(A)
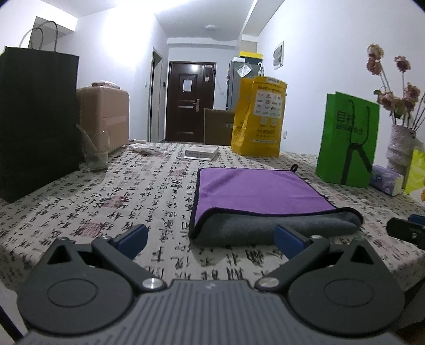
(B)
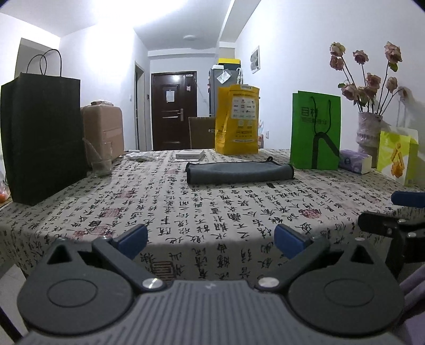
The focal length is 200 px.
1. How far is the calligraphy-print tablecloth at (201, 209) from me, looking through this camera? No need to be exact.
approx. 37 cm
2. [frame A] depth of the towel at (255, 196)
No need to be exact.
approx. 40 cm
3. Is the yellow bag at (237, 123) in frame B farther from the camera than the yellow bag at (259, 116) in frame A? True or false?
true
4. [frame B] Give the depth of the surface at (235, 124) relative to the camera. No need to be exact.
approx. 83 cm
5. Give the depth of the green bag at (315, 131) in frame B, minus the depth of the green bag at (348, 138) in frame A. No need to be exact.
13 cm
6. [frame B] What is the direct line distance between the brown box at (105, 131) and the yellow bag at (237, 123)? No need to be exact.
approx. 54 cm
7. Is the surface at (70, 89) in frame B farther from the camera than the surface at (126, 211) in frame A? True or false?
true
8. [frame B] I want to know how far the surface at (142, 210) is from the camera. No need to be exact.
approx. 36 cm
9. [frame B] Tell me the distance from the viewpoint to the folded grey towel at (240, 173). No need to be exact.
approx. 51 cm
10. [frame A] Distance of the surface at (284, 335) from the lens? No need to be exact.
approx. 4 cm
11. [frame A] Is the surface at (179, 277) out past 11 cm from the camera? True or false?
true
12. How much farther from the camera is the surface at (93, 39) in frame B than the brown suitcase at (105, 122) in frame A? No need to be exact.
160 cm
